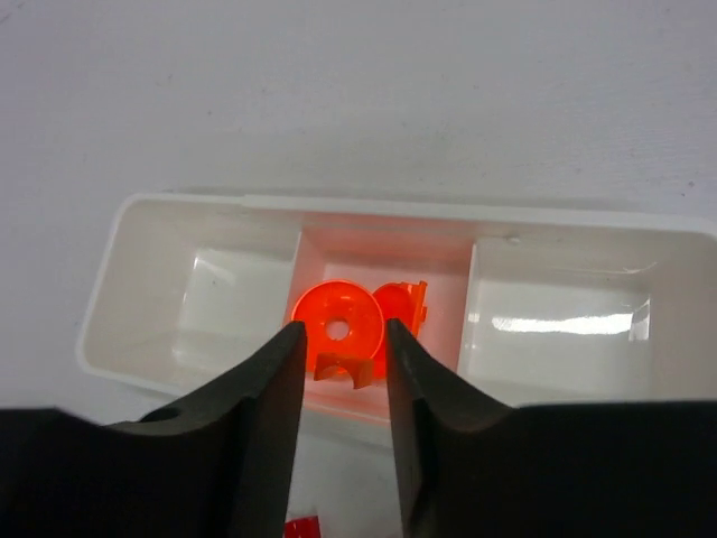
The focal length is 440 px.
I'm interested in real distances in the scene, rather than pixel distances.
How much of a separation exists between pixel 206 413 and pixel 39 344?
319 millimetres

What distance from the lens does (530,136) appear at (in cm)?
24.5

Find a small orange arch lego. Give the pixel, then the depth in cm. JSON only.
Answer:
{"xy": [342, 367], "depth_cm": 21.8}

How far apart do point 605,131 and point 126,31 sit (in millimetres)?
390

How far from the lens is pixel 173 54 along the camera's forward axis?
354mm

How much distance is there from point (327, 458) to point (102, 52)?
390 mm

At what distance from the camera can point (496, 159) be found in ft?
0.811

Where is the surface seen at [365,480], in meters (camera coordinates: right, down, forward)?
(0.003, 0.106, 0.224)

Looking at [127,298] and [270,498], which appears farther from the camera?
[127,298]

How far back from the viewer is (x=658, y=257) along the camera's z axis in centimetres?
17.4

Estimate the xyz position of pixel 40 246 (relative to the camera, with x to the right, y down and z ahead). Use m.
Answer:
(-0.251, -0.020, 0.343)

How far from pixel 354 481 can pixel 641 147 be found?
226mm

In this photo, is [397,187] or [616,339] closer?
[616,339]

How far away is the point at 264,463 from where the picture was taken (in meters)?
0.091

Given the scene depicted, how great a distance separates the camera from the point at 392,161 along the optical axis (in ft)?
0.876

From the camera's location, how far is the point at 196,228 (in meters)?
0.264

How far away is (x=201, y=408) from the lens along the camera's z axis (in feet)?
0.253

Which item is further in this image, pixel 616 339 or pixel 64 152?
pixel 64 152
